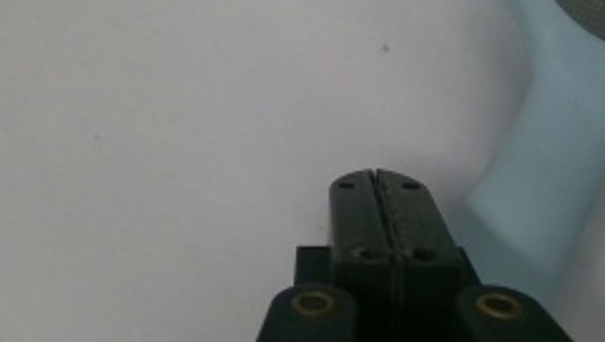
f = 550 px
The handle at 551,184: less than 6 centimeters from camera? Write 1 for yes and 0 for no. 0
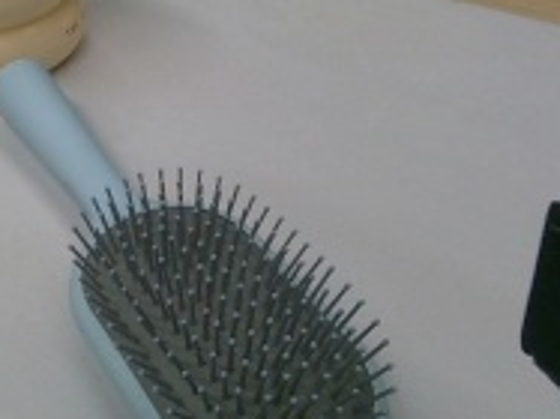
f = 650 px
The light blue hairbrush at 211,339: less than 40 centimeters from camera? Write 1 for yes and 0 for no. 1
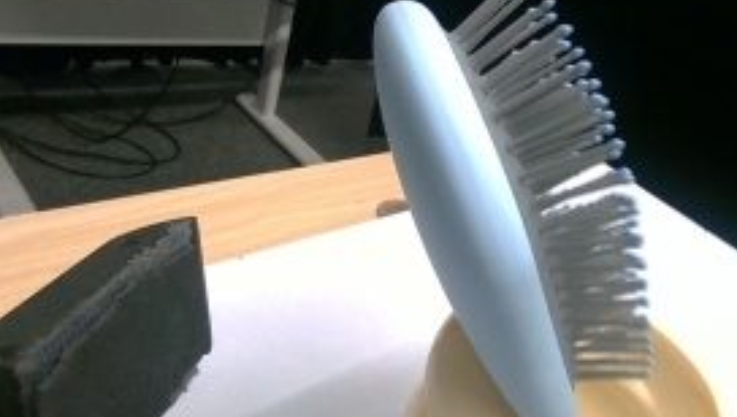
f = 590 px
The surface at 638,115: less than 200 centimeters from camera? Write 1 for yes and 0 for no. 1
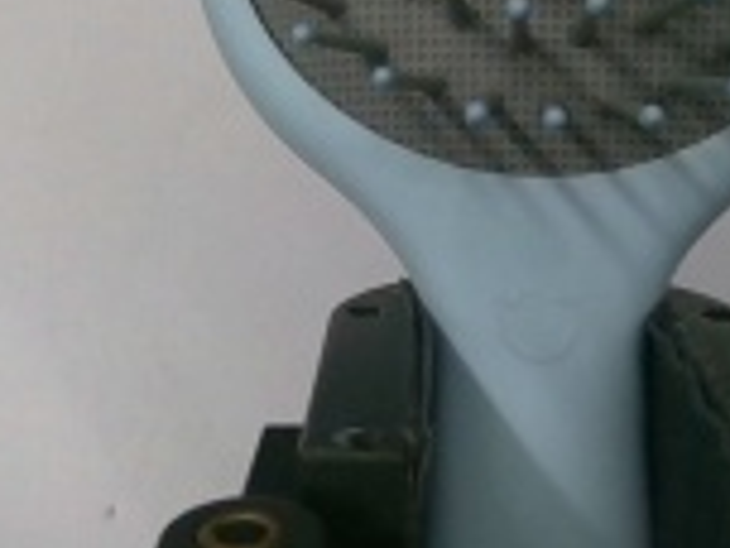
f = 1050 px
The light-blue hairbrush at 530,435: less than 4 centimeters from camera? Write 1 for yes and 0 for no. 0
